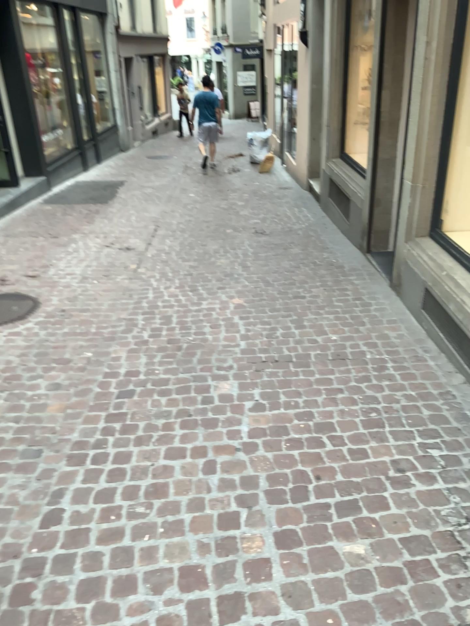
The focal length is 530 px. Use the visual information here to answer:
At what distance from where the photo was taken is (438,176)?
3430 millimetres

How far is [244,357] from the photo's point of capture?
3211mm

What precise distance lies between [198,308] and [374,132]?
7.15ft

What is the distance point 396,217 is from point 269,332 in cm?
170

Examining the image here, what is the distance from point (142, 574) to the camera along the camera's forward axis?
5.93ft

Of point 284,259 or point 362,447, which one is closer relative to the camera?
point 362,447

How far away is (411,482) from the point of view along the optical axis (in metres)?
2.11

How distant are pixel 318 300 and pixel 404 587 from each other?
2477 millimetres

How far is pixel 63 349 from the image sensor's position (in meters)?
3.45

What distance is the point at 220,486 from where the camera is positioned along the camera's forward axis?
2174mm

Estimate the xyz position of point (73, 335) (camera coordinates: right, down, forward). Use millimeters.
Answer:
(-1115, 201, 3656)

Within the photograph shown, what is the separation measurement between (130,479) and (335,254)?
330cm

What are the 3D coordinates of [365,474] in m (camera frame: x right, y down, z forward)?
(0.54, 0.70, 2.18)

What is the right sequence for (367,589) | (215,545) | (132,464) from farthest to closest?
(132,464)
(215,545)
(367,589)

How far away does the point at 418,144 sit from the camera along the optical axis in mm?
3463

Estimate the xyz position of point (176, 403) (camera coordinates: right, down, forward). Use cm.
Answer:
(-30, 51, 278)

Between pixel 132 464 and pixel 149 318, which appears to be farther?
pixel 149 318

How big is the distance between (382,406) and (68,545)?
1.57 m

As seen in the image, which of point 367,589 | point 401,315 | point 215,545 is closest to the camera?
point 367,589

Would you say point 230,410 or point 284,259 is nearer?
point 230,410

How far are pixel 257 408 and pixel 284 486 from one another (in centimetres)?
59

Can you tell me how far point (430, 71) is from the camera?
10.6 feet

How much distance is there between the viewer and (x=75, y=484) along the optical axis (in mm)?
2240
